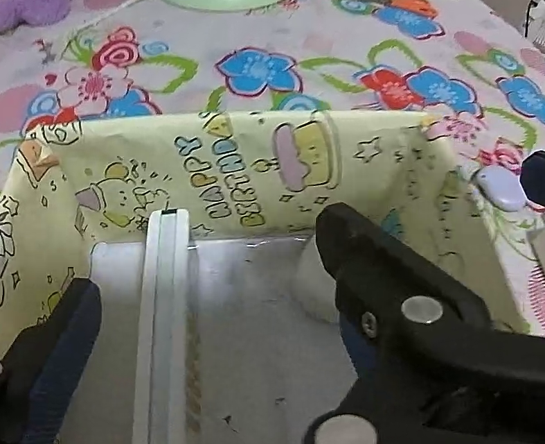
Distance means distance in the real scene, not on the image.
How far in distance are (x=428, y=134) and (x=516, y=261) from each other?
5.61 inches

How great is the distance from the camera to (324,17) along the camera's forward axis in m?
0.42

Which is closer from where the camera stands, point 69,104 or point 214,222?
point 214,222

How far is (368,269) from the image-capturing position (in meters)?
0.09

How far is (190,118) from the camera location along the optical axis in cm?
17.7

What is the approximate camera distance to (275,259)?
0.24m

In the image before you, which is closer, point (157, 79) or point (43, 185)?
point (43, 185)

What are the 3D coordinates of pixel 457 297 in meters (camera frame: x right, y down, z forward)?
(0.033, 0.014, 0.070)

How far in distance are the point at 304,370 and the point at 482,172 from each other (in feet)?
0.66

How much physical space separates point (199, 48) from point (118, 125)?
237mm

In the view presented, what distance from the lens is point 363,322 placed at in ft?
0.26

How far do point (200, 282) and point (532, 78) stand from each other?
42.5 centimetres

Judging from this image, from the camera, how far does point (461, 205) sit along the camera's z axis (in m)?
0.17

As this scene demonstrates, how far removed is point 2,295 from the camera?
0.432ft

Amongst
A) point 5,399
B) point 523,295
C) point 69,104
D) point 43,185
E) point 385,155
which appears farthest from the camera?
point 69,104

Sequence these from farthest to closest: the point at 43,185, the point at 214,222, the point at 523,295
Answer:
the point at 523,295 → the point at 214,222 → the point at 43,185

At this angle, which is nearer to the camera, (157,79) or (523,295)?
(523,295)

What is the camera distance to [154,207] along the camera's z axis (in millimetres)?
210

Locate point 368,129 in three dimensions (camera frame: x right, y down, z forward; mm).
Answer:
(45, -42, 190)

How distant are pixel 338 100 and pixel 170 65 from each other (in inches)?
6.01

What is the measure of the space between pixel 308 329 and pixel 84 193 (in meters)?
0.14

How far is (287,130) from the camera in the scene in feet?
0.61

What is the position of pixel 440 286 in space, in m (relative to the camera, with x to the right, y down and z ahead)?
(0.030, 0.012, 0.073)
